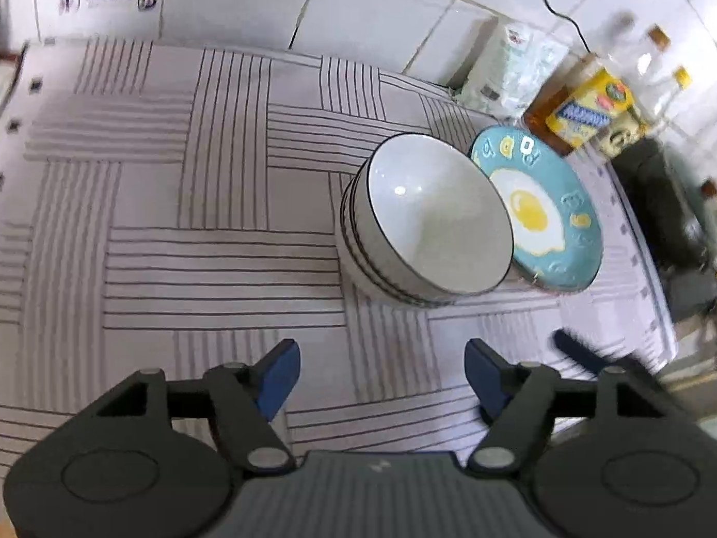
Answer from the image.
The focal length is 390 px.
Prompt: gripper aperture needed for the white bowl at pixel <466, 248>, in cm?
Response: 11

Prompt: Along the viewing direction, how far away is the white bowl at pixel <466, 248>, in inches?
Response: 11

